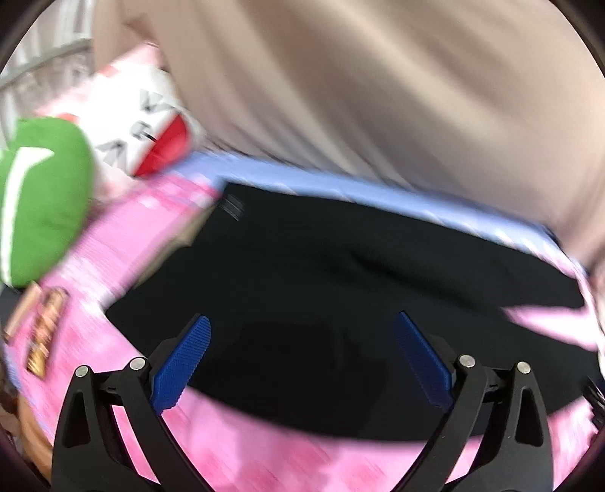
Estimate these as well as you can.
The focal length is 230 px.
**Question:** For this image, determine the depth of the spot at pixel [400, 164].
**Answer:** About 39.0 centimeters

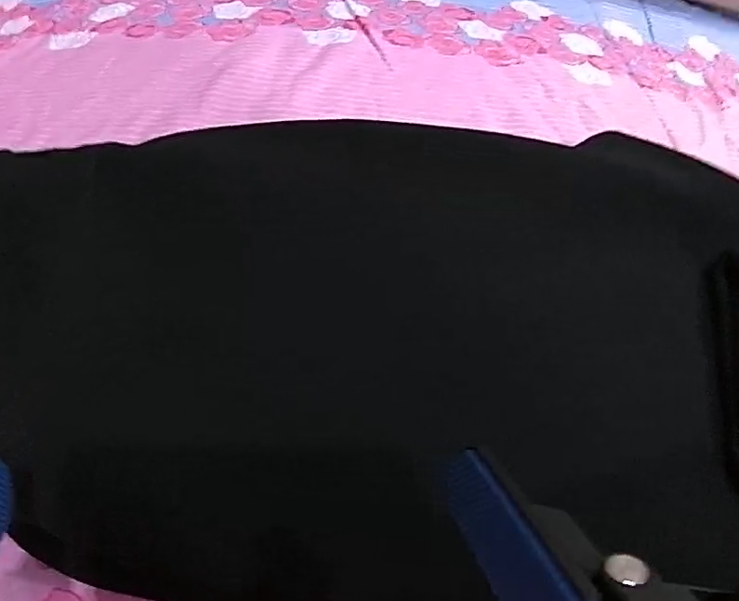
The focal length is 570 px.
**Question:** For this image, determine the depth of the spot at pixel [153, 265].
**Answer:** About 19.0 centimeters

